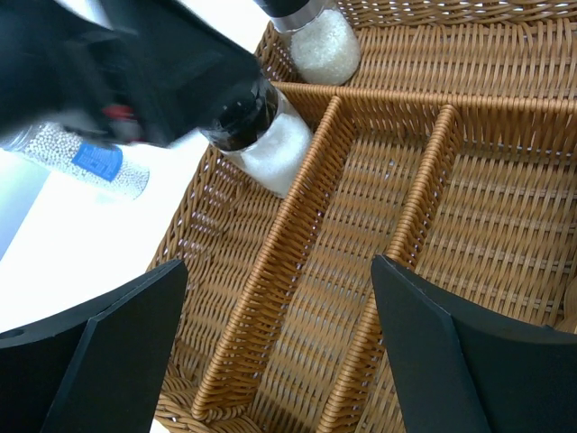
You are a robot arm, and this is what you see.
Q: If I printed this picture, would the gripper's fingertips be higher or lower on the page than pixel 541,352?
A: Higher
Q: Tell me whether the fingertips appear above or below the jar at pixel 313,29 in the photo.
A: Below
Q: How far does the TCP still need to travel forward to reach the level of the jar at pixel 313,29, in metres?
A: 0.219 metres
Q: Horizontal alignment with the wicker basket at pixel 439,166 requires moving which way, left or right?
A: Right
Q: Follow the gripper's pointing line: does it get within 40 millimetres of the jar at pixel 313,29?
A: Yes
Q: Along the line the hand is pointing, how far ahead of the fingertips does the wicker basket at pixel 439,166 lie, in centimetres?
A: 9.3 centimetres
